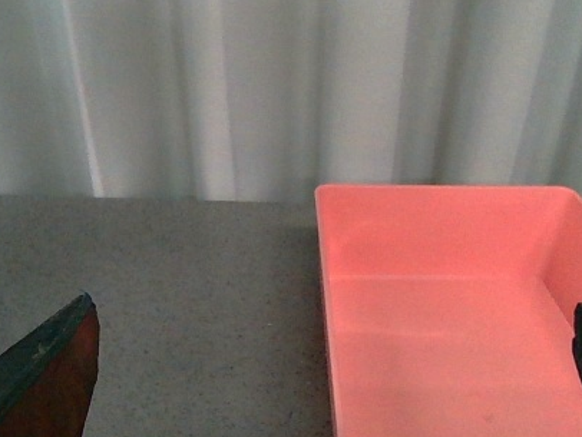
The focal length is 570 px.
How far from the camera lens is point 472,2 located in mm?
599

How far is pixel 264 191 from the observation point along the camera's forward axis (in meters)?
0.725

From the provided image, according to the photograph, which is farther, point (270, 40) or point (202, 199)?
point (202, 199)

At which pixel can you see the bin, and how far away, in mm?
(465, 366), 488 mm

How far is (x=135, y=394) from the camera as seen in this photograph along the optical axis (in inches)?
18.19

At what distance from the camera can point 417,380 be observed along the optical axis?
47.5 cm

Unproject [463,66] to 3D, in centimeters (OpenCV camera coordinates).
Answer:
(19.5, -17.2, 63.8)

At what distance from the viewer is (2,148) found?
0.698 m

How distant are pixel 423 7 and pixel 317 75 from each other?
136mm

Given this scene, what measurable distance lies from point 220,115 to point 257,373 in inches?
12.14

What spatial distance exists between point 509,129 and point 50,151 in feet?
1.841

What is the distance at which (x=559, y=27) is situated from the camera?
1.964 feet

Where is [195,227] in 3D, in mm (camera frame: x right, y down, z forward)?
(-111, 9, 667)

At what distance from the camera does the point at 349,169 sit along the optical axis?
70.0cm

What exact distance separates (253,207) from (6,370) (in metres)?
0.627

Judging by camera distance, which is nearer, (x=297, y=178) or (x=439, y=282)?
(x=439, y=282)

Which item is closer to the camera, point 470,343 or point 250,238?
point 470,343

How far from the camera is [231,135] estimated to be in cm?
67.1
